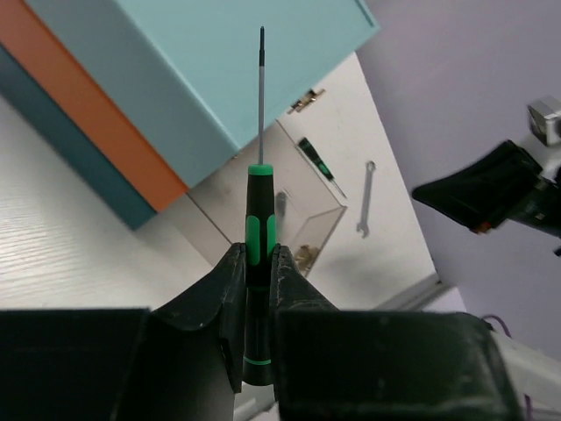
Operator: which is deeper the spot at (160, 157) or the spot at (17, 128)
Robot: the spot at (17, 128)
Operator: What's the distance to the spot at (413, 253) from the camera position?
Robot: 77.8 cm
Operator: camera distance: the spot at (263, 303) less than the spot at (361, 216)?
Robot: yes
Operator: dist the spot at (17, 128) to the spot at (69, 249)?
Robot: 14.0 cm
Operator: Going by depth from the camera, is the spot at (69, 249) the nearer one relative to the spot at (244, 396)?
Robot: yes
